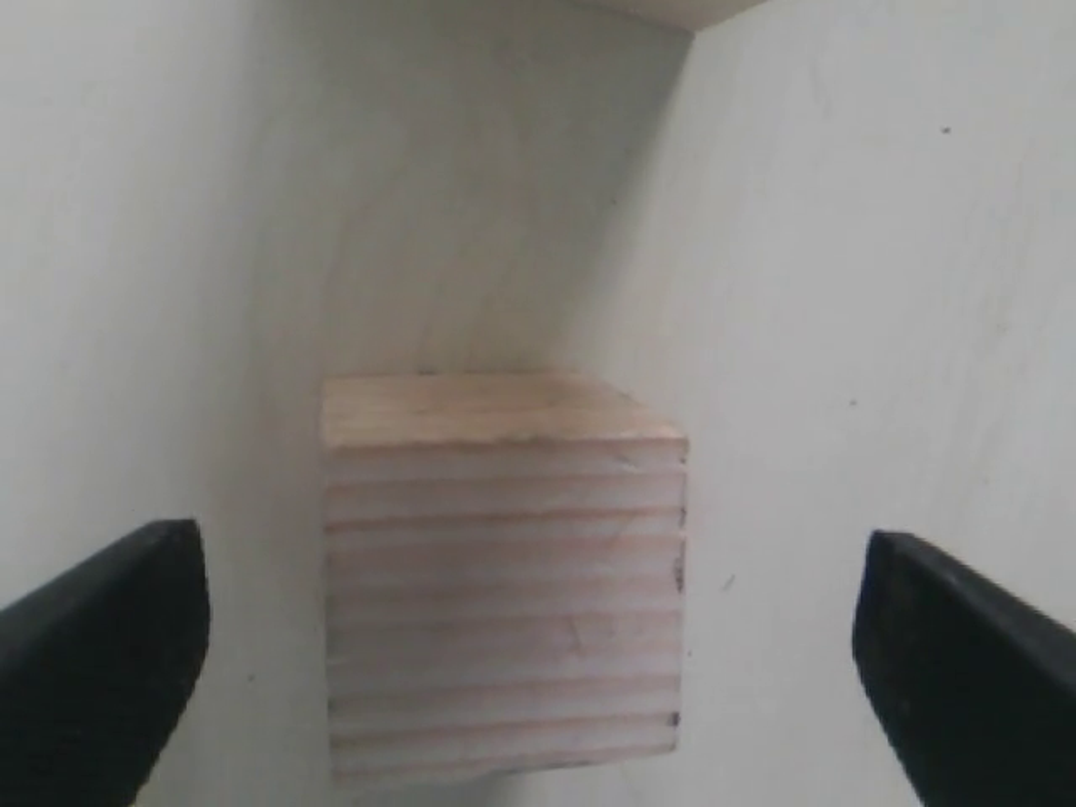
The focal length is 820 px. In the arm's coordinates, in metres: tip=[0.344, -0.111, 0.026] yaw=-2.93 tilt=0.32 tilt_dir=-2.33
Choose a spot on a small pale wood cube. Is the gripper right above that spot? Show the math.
Small pale wood cube: pixel (506, 508)
Where the gripper would land: (546, 586)
Error right in the picture ≈ -0.007 m
Error up in the picture ≈ 0.015 m
Picture right, in the arm's axes = (cos(yaw), sin(yaw)) = (cos(-2.93), sin(-2.93)) = (-0.978, -0.210)
Picture up, in the arm's axes = (-sin(yaw), cos(yaw)) = (0.210, -0.978)
Move = error right * picture right + error up * picture up = -0.007 * (-0.978, -0.210) + 0.015 * (0.210, -0.978) = (0.010, -0.013) m
Target = tip + move = (0.344, -0.111) + (0.010, -0.013) = (0.354, -0.124) m
Length of the move = sqrt(0.010^2 + (-0.013)^2) = 0.016 m
Lined up (within 0.02 m)? 0.016 < 0.02, so yes
